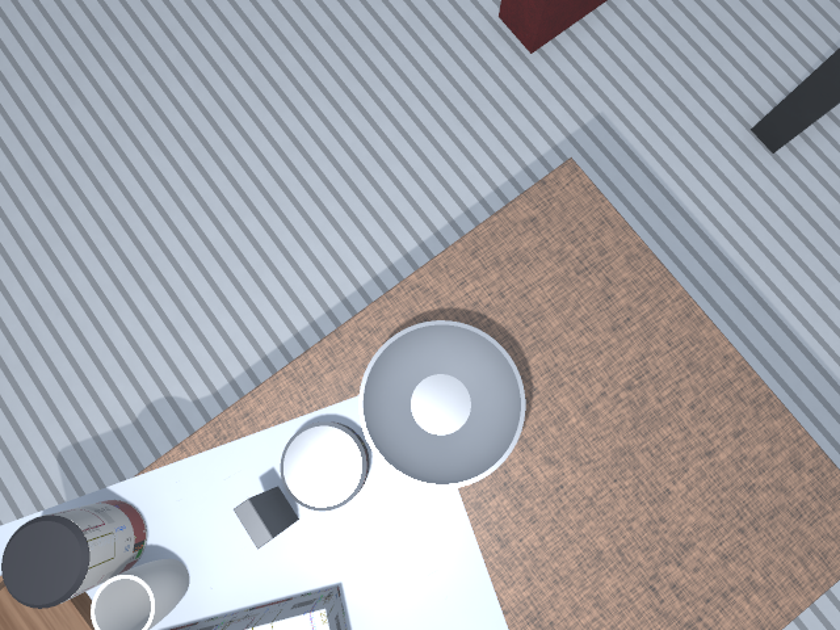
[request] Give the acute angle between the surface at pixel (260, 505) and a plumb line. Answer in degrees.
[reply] 1 degree
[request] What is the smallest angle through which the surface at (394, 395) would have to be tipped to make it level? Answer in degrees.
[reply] 40 degrees
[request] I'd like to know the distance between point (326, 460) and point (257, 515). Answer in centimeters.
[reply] 9.0cm
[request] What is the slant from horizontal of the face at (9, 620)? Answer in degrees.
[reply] 0 degrees
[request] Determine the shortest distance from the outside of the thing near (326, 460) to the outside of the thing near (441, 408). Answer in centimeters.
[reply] 1.7cm
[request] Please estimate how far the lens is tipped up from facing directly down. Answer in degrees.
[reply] 10 degrees
